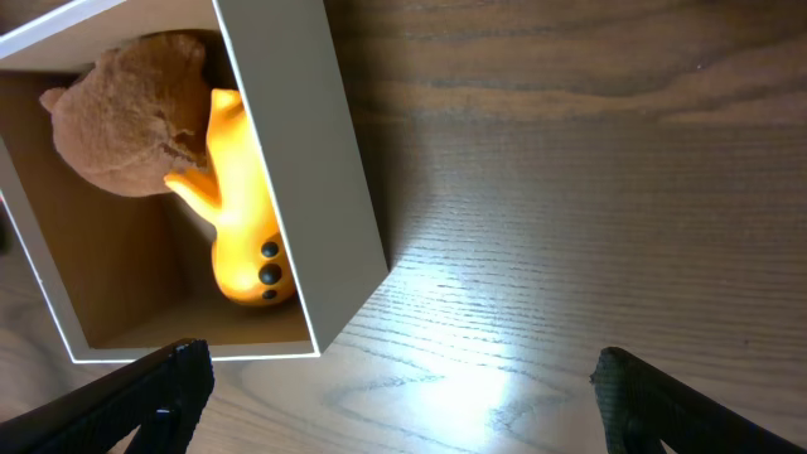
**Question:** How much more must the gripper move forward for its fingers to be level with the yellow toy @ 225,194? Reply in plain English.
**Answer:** The approach depth from the fingertips to the yellow toy @ 225,194 is about 15 cm.

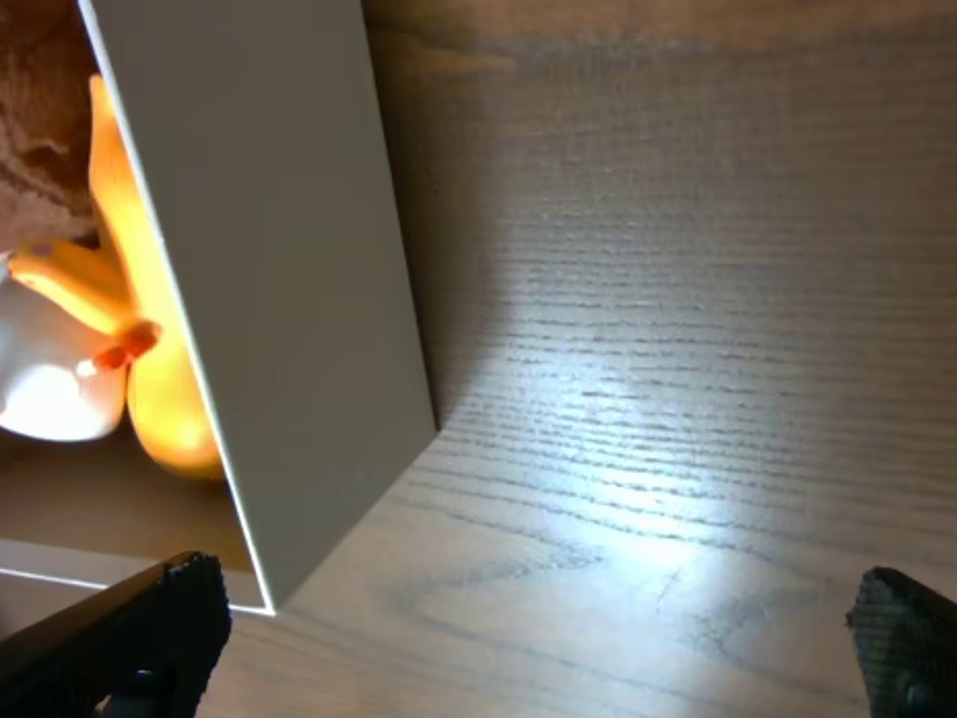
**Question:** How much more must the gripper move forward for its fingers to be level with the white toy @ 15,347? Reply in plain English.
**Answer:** The approach depth from the fingertips to the white toy @ 15,347 is about 11 cm.

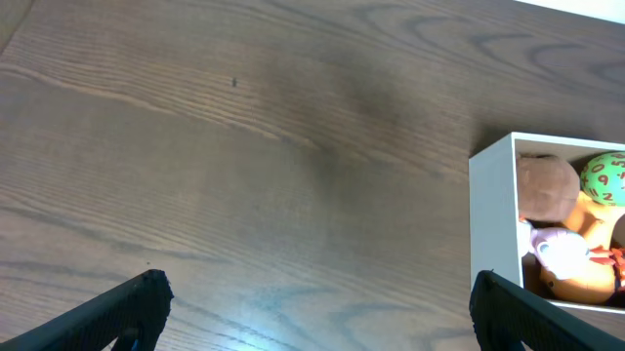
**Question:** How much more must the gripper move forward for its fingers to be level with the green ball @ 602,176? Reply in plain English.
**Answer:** The approach depth from the fingertips to the green ball @ 602,176 is about 26 cm.

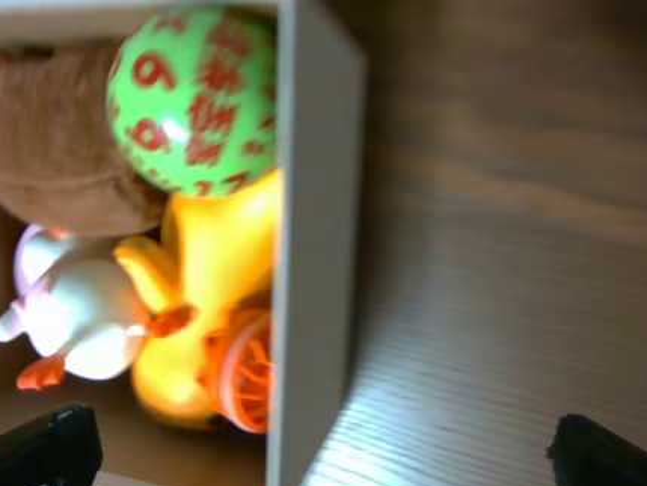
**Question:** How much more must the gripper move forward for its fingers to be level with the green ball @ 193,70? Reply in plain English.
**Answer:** The approach depth from the fingertips to the green ball @ 193,70 is about 9 cm.

